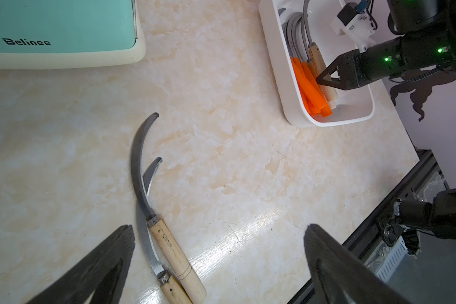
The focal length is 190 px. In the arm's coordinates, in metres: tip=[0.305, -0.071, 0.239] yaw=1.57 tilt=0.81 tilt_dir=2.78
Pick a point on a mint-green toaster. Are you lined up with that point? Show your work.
Mint-green toaster: pixel (28, 21)
Going straight down, the gripper lands at: (169, 202)
Error right in the picture: about -0.175 m
Error up in the picture: about 0.189 m
Picture right, in the arm's axes = (cos(yaw), sin(yaw)) = (cos(1.57), sin(1.57)) = (0.001, 1.000)
Picture up, in the arm's axes = (-sin(yaw), cos(yaw)) = (-1.000, 0.001)
Move = error right * picture right + error up * picture up = -0.175 * (0.001, 1.000) + 0.189 * (-1.000, 0.001) = (-0.189, -0.175) m
New position = tip + move = (0.305, -0.071) + (-0.189, -0.175) = (0.116, -0.246) m
Distance to move = sqrt((-0.189)^2 + (-0.175)^2) = 0.258 m
Lined up (within 0.02 m)? 0.258 >= 0.02, so no
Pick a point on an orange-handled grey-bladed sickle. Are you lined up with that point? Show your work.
Orange-handled grey-bladed sickle: pixel (186, 274)
Going straight down, the gripper lands at: (169, 202)
Error right in the picture: about 0.027 m
Error up in the picture: about -0.092 m
Picture right, in the arm's axes = (cos(yaw), sin(yaw)) = (cos(1.57), sin(1.57)) = (0.001, 1.000)
Picture up, in the arm's axes = (-sin(yaw), cos(yaw)) = (-1.000, 0.001)
Move = error right * picture right + error up * picture up = 0.027 * (0.001, 1.000) + (-0.092) * (-1.000, 0.001) = (0.092, 0.027) m
New position = tip + move = (0.305, -0.071) + (0.092, 0.027) = (0.397, -0.044) m
Distance to move = sqrt(0.092^2 + 0.027^2) = 0.096 m
Lined up (within 0.02 m)? 0.096 >= 0.02, so no
